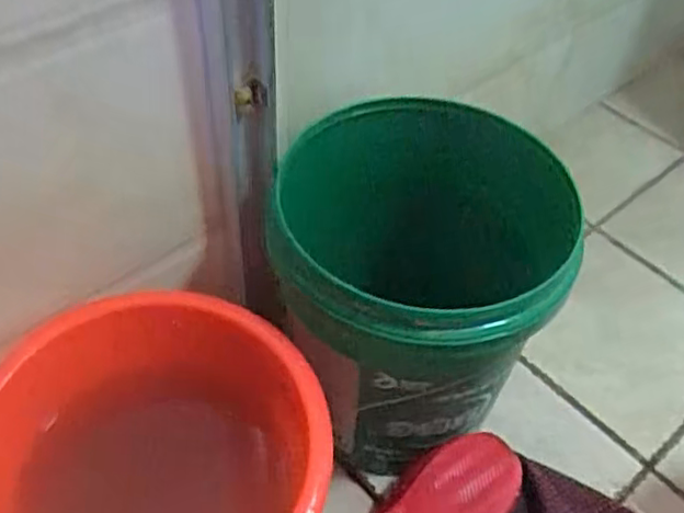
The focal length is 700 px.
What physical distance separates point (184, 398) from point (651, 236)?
851mm

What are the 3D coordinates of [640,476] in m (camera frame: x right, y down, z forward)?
(0.383, 0.282, 0.911)

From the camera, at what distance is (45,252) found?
672 millimetres

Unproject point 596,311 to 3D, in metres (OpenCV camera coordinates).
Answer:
(0.386, 0.084, 1.074)

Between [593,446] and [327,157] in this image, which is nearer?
[327,157]

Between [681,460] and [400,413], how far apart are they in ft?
1.37

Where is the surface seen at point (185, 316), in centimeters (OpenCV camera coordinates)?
(-15.6, 6.0, 69.4)

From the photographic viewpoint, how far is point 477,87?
109.4 centimetres

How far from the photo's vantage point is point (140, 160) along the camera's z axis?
0.83 meters

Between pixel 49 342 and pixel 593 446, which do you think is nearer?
pixel 49 342

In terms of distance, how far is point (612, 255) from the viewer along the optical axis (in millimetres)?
1157

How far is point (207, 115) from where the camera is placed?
75.6 cm

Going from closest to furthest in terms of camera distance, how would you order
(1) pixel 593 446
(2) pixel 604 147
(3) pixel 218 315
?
(3) pixel 218 315 → (1) pixel 593 446 → (2) pixel 604 147

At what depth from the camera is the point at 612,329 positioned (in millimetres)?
1058

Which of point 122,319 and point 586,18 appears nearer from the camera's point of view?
point 122,319

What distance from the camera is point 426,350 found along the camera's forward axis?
64.0 centimetres

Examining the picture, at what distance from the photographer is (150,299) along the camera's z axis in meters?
0.69

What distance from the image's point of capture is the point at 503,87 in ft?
3.69

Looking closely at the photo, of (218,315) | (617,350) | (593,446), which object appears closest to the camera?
(218,315)

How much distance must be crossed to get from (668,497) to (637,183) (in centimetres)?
58.1

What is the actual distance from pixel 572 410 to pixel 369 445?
0.32m

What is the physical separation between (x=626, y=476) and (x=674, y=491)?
0.06 m

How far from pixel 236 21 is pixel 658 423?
76.0 cm
